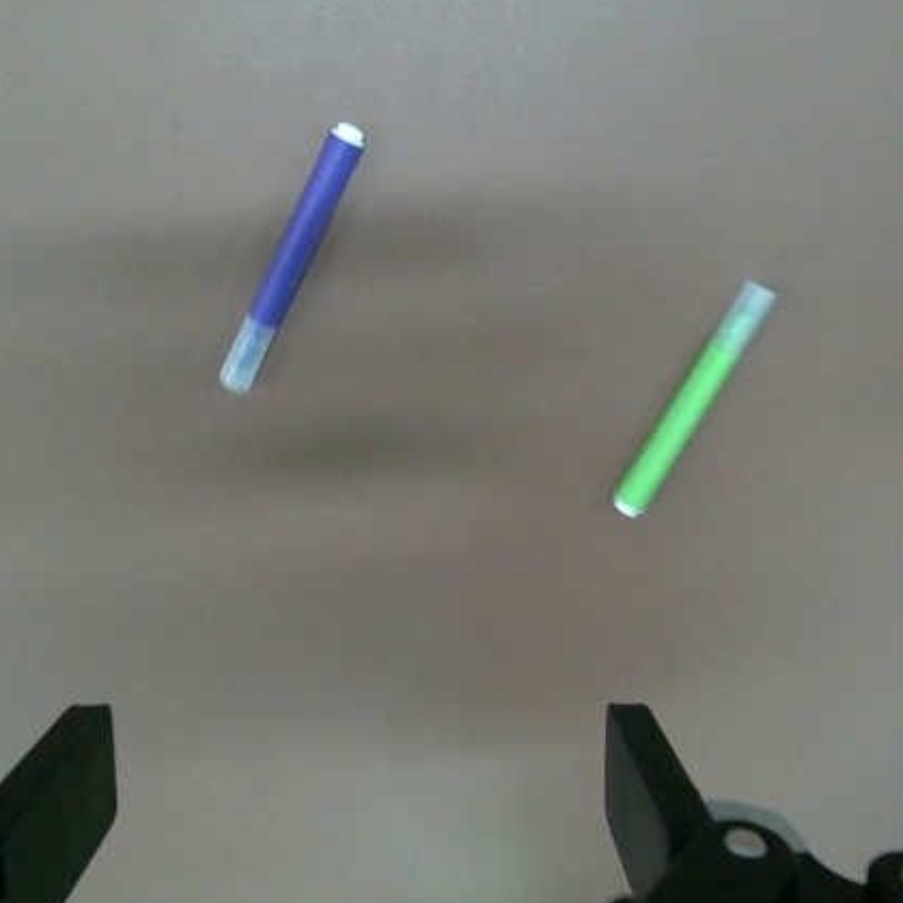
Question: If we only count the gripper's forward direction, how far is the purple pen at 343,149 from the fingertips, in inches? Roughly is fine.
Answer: about 8 inches

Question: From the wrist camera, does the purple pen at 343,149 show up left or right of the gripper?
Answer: left

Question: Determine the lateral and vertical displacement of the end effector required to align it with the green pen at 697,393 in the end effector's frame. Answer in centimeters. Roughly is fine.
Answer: right: 15 centimeters; up: 5 centimeters

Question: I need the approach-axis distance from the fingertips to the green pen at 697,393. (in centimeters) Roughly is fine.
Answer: about 25 centimeters

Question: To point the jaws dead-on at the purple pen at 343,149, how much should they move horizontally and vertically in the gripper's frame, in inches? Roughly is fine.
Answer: left: 1 inch and up: 6 inches

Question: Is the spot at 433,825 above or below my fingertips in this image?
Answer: below

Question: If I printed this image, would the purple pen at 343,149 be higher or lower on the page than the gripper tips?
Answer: higher

